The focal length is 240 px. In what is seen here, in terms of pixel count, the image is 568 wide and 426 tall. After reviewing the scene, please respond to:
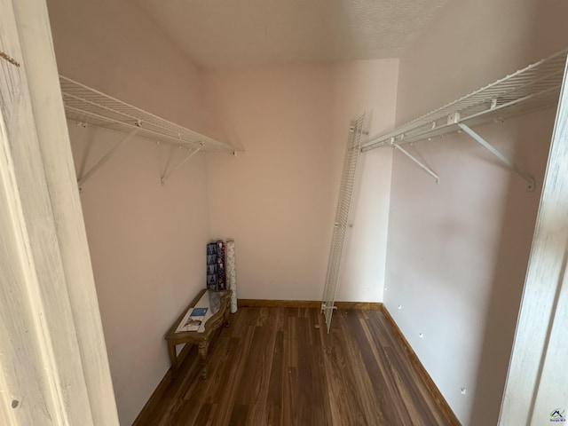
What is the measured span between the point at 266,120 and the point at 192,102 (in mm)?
730

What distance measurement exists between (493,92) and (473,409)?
1.68 m

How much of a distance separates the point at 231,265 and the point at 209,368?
983 millimetres

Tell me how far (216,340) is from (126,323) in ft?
3.53

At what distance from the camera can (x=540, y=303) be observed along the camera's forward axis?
20.5 inches

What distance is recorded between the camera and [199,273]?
2428mm

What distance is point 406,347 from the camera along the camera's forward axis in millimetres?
2105

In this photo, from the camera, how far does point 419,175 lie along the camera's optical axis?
1.94 meters

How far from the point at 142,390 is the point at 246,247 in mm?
1506

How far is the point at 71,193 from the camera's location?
431 mm

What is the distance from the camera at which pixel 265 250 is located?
2.75 metres

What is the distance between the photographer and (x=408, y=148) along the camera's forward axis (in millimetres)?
2051

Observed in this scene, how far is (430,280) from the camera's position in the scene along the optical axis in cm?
177

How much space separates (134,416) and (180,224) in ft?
4.27

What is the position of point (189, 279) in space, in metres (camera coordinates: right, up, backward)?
(-0.88, -0.62, -2.22)

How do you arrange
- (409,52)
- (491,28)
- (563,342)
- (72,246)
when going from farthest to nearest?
(409,52), (491,28), (563,342), (72,246)

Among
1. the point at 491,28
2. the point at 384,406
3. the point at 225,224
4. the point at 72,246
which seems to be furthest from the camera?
the point at 225,224

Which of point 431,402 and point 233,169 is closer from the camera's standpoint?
point 431,402

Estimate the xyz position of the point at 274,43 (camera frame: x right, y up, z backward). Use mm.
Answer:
(-78, 1422, -2000)

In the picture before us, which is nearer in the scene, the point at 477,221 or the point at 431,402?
the point at 477,221

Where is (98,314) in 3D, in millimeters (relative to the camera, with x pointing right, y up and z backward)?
(-379, -208, -487)

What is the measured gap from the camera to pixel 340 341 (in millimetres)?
2250
